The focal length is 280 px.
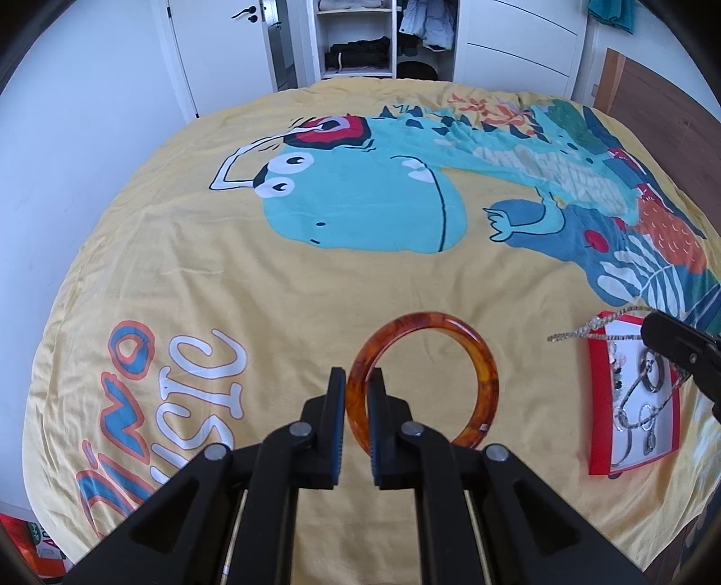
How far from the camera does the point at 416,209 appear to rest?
39.0 cm

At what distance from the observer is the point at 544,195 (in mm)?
407

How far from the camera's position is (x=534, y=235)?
357 mm

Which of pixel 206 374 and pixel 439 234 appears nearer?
pixel 206 374

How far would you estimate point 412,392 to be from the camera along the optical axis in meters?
0.263

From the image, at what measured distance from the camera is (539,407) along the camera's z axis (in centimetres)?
24.0

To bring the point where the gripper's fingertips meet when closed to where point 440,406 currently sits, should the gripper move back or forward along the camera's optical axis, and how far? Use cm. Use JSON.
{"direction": "forward", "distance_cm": 12.3}

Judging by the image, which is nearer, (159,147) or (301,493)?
(301,493)

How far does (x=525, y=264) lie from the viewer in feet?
1.081

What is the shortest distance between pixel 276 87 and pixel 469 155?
1.402 metres

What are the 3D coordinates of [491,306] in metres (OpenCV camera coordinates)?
(0.161, 0.004, 0.305)

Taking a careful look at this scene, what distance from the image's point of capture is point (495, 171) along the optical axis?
433 millimetres

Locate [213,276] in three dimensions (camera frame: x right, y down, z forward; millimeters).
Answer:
(-192, -37, 335)

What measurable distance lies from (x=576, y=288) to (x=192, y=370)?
0.511 meters

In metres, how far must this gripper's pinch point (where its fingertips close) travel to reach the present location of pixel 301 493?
0.174

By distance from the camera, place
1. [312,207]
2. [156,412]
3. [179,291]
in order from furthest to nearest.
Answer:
1. [312,207]
2. [179,291]
3. [156,412]

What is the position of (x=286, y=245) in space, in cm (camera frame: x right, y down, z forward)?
(-9.6, -7.9, 36.2)

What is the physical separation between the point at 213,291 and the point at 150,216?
307 millimetres

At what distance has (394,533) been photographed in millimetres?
191

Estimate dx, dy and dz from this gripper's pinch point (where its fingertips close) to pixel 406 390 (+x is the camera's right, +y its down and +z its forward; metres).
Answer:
(0.050, 0.052, 0.134)

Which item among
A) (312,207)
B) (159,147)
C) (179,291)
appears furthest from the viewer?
(159,147)

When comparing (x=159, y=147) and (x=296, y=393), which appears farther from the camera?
(x=159, y=147)

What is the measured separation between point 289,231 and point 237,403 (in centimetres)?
24.1

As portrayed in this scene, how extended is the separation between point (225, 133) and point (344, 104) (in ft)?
1.140

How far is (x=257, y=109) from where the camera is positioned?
2.294 feet

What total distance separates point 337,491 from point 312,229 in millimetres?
324

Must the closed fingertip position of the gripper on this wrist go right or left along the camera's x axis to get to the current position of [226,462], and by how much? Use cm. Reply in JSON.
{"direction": "left", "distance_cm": 3.7}
